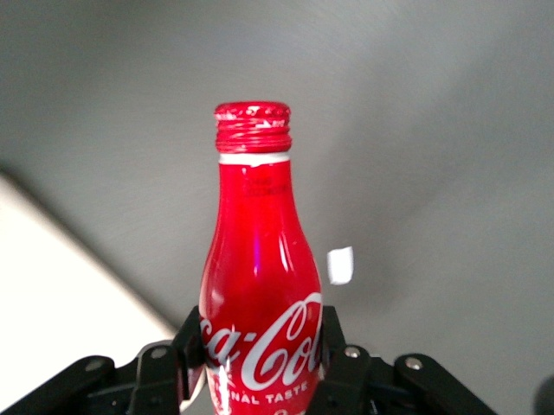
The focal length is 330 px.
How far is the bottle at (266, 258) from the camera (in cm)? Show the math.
Physical size ≈ 4.1 cm
Edge pixels: (207, 258), (312, 258)
Size in the image = 312 − 207 = 105 px
Distance from the camera = focal length × physical size ÷ size in the image = 330 × 4.1 ÷ 105 = 12.9 cm
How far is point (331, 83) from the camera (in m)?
0.245
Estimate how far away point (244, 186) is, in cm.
11.9
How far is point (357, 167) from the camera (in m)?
0.258
